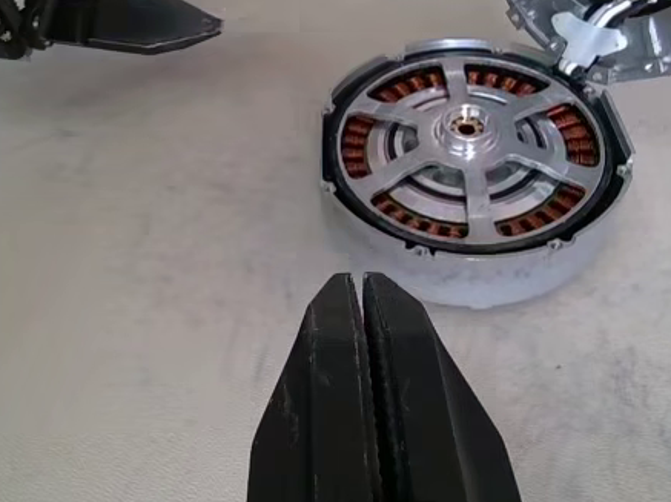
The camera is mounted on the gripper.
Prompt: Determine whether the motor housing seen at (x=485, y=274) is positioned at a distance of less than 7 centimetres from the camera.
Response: no

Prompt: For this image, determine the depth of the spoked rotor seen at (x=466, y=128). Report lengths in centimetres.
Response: Looks like 18.8 centimetres.

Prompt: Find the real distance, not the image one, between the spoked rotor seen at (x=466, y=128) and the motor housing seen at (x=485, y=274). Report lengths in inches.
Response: Around 2.0 inches.

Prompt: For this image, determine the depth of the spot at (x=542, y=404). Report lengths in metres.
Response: Approximately 0.164 metres.

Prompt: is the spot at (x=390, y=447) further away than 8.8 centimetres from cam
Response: no

